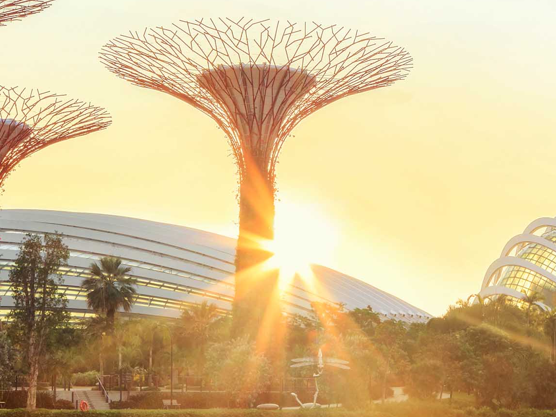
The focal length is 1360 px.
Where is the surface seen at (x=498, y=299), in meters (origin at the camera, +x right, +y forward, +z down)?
(11.09, 67.72, 4.56)

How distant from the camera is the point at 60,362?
5444cm

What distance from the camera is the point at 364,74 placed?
52617 mm

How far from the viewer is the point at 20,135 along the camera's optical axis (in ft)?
198

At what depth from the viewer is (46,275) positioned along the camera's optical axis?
4944cm

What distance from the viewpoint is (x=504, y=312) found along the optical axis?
64.1m

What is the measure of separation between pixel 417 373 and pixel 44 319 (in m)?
14.6

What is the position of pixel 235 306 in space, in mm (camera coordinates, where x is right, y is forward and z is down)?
(-1740, 56320, 4085)

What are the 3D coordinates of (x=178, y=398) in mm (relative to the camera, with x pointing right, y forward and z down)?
(-3937, 53910, 7529)

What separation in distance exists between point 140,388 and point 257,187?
15.8 metres

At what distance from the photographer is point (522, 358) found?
5222cm

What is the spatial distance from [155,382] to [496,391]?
17.0m

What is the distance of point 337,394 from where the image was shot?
53303 mm

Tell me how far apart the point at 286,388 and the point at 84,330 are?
12.6 metres

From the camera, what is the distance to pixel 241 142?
54.4 meters

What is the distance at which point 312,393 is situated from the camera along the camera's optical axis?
54.4 metres
